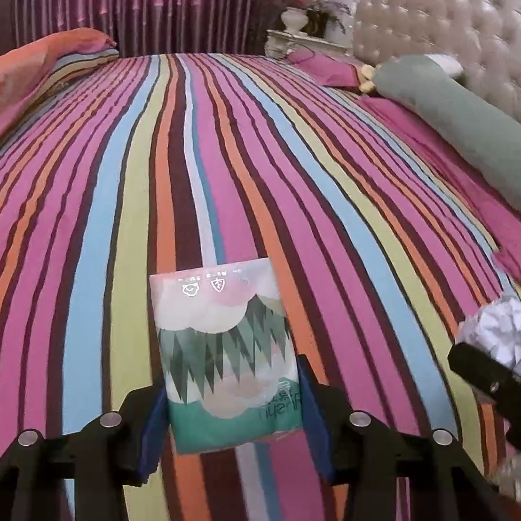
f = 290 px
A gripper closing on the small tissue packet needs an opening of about five centimetres.
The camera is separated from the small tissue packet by nine centimetres.
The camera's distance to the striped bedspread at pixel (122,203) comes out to twenty-nine centimetres.
